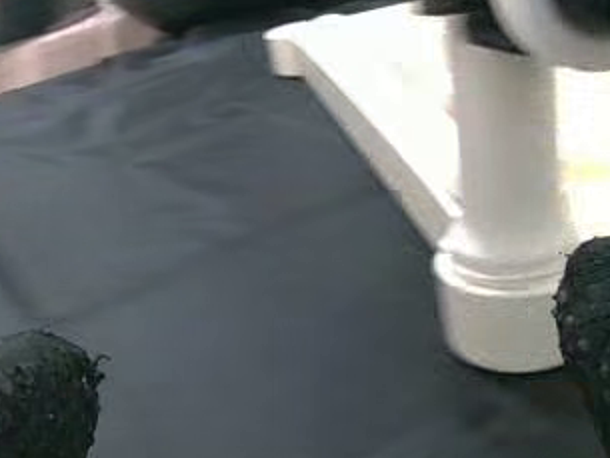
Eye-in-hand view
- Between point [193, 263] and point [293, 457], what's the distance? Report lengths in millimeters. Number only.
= 163
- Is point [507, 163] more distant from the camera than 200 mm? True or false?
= true
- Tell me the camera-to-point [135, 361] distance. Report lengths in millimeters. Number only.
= 352
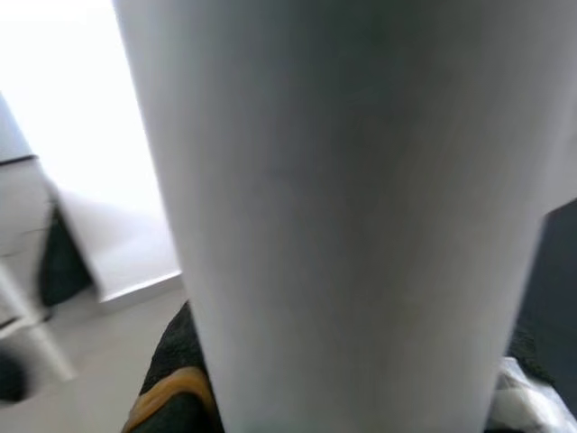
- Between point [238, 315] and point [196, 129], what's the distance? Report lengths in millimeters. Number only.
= 33
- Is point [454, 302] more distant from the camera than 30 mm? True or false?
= true
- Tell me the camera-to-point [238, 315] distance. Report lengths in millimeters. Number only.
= 64
